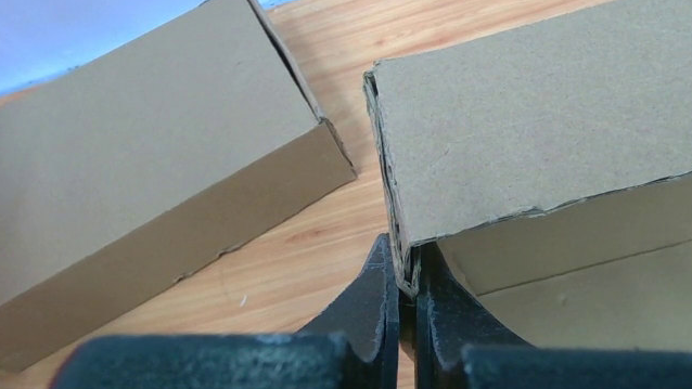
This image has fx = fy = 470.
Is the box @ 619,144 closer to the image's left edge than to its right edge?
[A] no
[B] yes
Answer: A
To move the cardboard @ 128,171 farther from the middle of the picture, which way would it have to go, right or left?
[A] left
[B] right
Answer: A
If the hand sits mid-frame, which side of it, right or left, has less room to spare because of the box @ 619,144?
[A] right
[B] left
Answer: A
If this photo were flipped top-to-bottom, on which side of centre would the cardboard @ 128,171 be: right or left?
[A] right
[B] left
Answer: B
